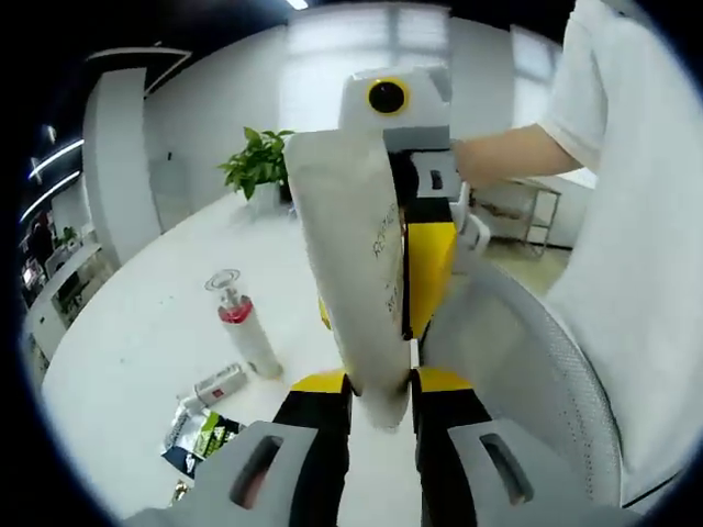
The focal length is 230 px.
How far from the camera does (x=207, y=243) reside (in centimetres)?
66.4

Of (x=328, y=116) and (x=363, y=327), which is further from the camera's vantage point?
(x=328, y=116)

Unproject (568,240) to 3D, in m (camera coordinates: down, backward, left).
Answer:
(-0.361, -2.117, -2.415)

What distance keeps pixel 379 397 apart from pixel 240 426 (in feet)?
0.83

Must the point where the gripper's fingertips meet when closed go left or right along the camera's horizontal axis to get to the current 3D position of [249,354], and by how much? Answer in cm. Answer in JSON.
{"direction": "left", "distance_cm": 15.2}

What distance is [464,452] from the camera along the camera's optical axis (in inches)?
1.78

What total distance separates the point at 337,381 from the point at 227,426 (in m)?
0.26

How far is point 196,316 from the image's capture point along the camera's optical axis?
0.38 meters

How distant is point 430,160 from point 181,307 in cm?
56.1

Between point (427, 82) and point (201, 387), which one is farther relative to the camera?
point (201, 387)

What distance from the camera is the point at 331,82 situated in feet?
5.22

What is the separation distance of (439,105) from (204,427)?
42.9 centimetres

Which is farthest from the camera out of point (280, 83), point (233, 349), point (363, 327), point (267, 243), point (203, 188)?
point (203, 188)

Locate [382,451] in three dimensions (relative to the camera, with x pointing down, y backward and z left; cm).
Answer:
(21.0, -20.8, -1.0)

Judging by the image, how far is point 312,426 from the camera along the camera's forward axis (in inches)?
2.42

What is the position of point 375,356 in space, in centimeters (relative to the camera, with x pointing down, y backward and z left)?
(3.4, -8.7, -0.1)

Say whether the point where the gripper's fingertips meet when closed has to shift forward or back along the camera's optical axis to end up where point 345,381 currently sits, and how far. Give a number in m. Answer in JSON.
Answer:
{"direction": "back", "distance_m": 0.031}

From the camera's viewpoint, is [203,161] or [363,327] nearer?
[363,327]

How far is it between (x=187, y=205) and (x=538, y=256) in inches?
164.62

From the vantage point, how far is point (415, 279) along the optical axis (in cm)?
10.7

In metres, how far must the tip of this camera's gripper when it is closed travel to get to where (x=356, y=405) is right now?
0.19

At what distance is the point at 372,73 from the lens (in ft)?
0.38

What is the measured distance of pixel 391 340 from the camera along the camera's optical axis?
8.7 cm

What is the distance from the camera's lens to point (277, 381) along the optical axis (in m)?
0.28

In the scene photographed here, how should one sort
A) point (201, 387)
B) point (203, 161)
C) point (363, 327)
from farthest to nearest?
point (203, 161) > point (201, 387) > point (363, 327)

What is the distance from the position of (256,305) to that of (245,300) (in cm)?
20.8

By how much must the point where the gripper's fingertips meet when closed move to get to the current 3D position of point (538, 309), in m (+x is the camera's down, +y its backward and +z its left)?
(-0.011, -0.064, -0.168)
